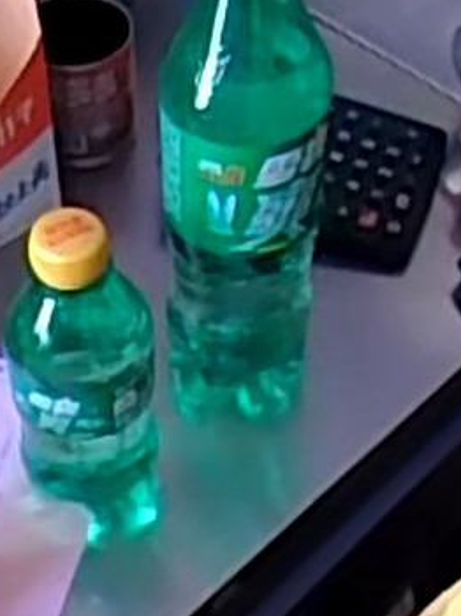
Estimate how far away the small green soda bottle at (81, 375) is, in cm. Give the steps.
Endpoints: (83, 208), (91, 544)
Actual size ≈ 14.0 cm
Size in the image = √((91 - 83)² + (544 - 208)²) = 336 px
Focal length ≈ 1380 px
Depth = focal length · actual size / size in the image = 1380 · 14.0 / 336 = 57.5 cm
